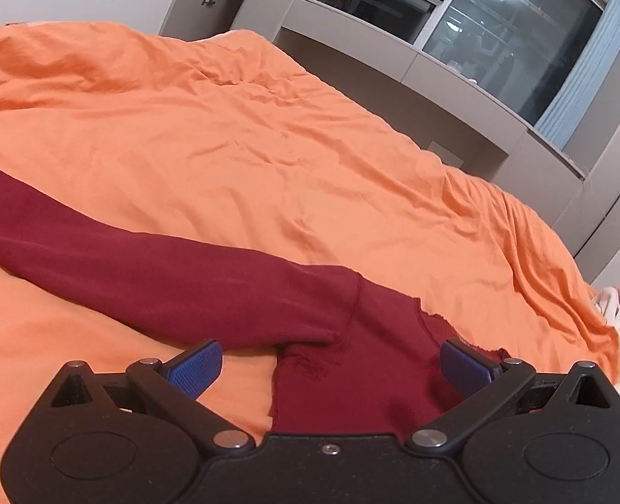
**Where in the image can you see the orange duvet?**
column 281, row 151

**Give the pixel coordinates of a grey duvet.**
No grey duvet in this image.

